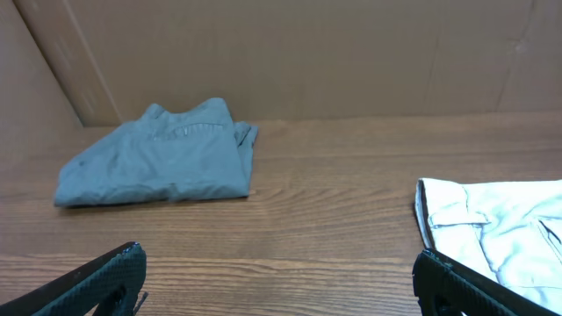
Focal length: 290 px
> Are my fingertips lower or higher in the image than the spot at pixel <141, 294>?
higher
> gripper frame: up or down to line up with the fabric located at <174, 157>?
down
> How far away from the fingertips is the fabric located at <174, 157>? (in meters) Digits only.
0.381
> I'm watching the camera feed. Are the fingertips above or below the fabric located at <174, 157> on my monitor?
below
